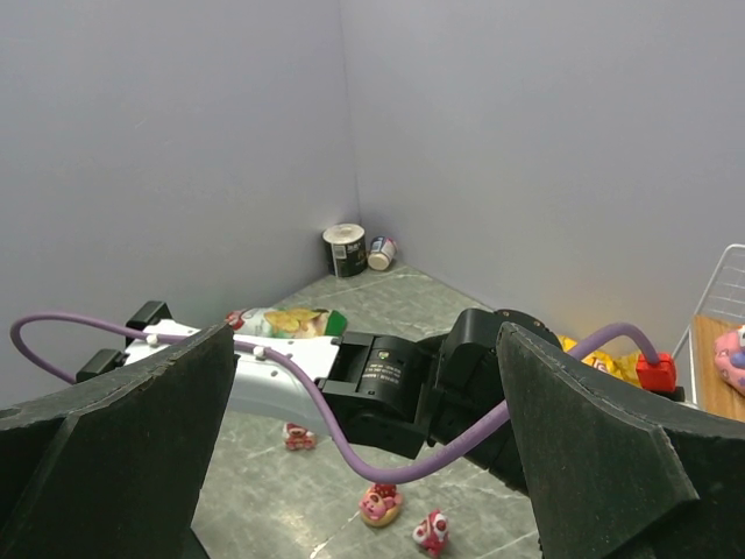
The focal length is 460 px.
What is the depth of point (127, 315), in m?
0.866
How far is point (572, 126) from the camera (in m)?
0.725
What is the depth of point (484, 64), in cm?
77.9
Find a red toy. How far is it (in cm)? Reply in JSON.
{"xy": [298, 439], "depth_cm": 74.4}
